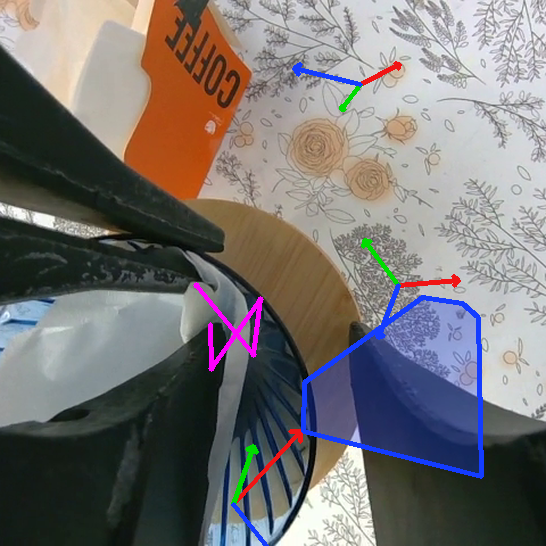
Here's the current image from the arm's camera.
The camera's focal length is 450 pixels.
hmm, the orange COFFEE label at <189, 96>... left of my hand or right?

Left

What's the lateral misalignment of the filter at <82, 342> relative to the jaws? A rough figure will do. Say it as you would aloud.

Six centimetres to the left

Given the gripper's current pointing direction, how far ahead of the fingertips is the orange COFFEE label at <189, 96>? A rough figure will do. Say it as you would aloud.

Seventeen centimetres

